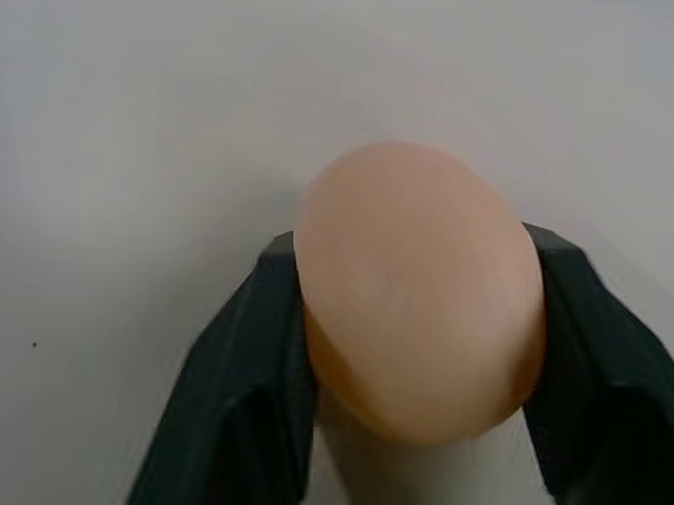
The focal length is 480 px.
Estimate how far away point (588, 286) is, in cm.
6.8
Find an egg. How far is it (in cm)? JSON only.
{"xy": [422, 284], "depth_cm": 6.3}
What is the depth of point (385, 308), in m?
0.063
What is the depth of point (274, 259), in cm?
7.2
